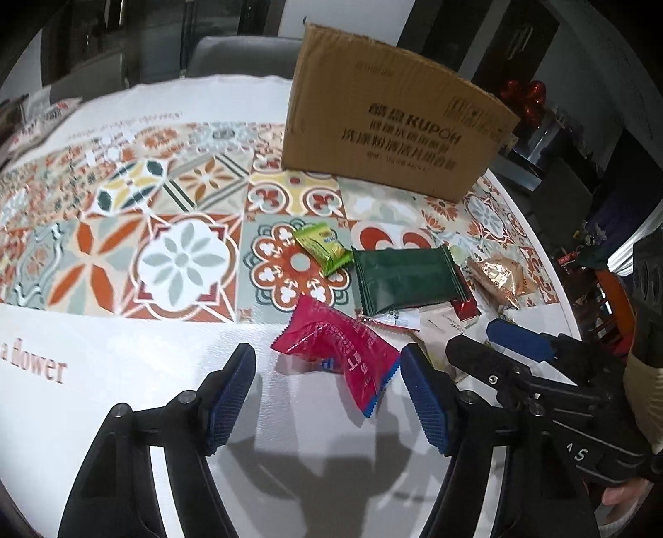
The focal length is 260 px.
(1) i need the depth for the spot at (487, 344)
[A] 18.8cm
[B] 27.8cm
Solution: A
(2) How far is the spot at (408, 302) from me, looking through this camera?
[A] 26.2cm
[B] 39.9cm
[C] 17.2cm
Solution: C
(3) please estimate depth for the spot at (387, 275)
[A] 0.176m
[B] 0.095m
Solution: A
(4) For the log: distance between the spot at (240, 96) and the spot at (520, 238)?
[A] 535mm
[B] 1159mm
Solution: A
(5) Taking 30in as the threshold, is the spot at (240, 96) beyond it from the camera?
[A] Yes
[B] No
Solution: B
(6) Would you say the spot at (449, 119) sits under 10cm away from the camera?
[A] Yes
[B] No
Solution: B
